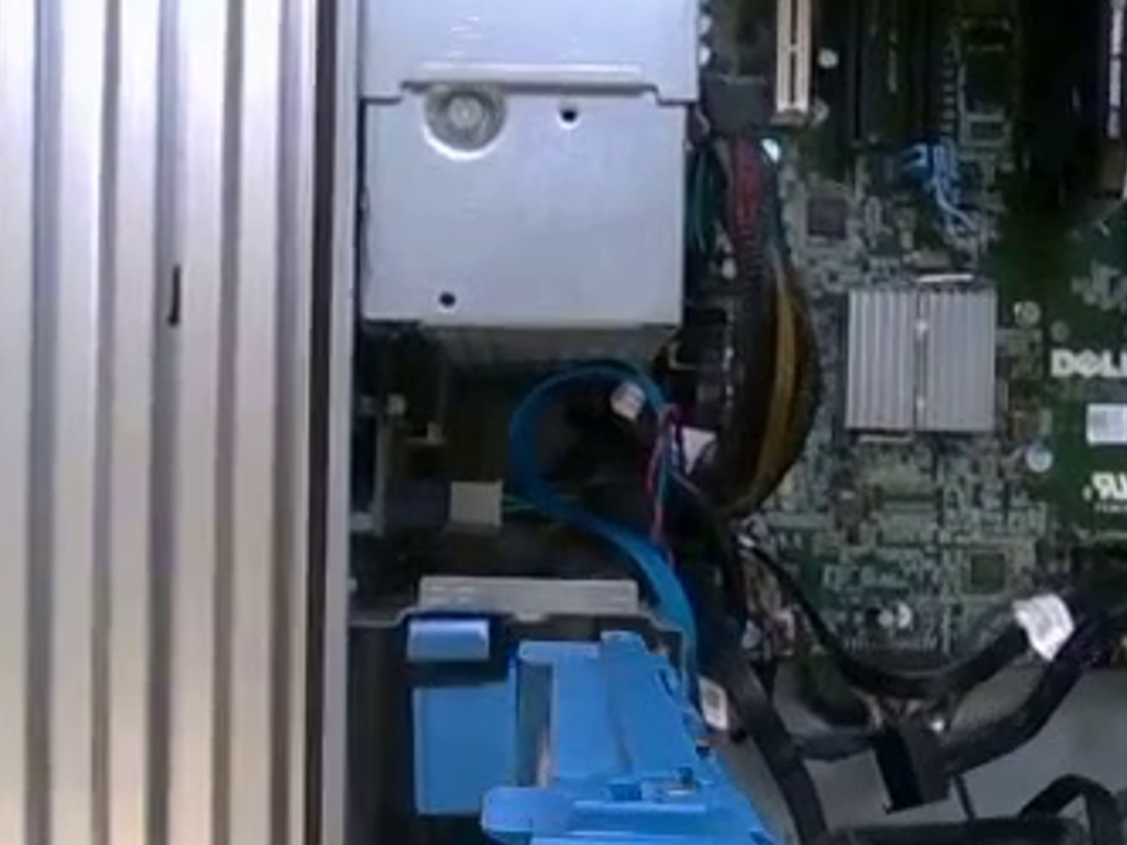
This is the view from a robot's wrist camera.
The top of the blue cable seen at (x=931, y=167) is 41 mm above the tabletop.
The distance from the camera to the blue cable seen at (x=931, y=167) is 389 mm.
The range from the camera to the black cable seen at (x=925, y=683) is 402 mm.
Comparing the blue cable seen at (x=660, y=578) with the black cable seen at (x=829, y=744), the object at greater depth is the black cable.
